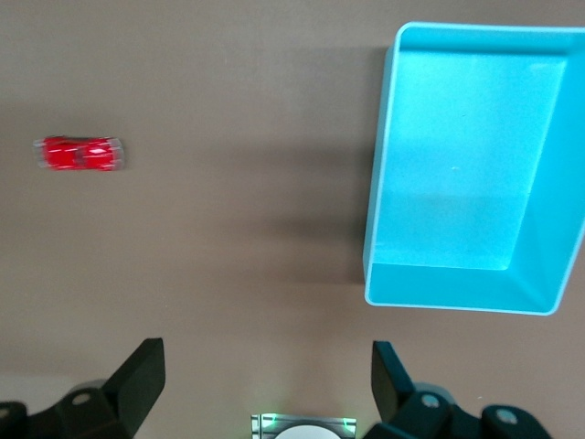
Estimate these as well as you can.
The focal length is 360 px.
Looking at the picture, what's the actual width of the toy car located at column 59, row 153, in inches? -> Approximately 1.8 in.
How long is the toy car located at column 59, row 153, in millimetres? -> I'd say 130 mm.
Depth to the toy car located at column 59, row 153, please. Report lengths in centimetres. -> Maybe 47.9 cm.
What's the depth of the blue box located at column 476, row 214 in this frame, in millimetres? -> Approximately 505 mm.
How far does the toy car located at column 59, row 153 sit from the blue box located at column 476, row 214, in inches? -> Somewhere around 23.2 in.
